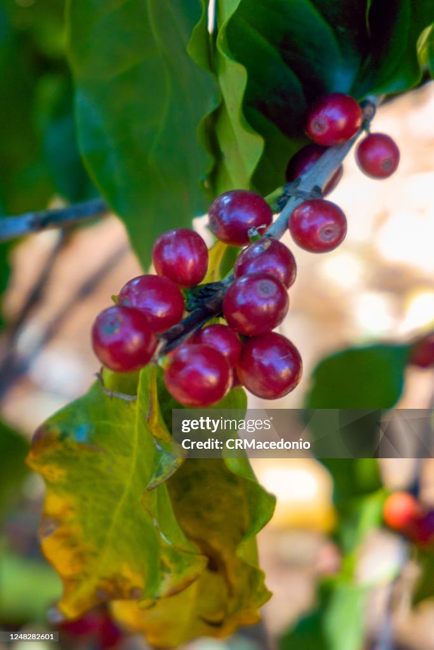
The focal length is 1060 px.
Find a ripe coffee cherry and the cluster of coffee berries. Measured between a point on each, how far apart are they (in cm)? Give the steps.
Ripe coffee cherry: at (123, 339), depth ≈ 19.4 cm
Cluster of coffee berries: at (251, 280), depth ≈ 20.0 cm
Gap in the image plane ≈ 2.6 cm
Depth gap = 20.0 − 19.4 = 0.6 cm
Straight-line distance = √(gap in the image plane² + depth gap²) = √(2.6² + 0.6²) = 2.7 cm
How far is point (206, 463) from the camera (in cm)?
24.2
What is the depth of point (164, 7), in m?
0.273
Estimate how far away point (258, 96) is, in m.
0.255
